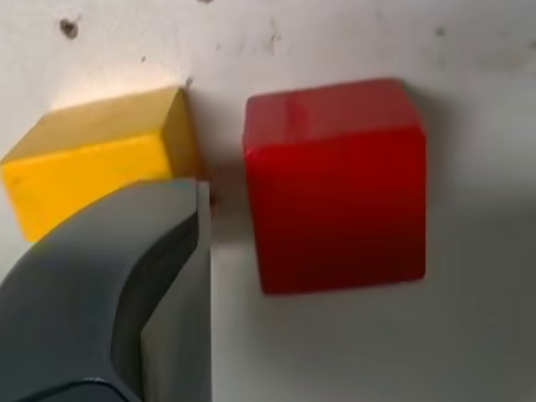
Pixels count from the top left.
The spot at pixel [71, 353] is one hundred nineteen millimetres above the table.
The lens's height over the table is one hundred eighty millimetres.
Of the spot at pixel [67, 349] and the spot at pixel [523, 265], the spot at pixel [523, 265] is lower.
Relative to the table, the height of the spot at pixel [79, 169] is thirty-nine millimetres.
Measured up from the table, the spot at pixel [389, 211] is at forty millimetres.
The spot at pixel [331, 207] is forty millimetres above the table.
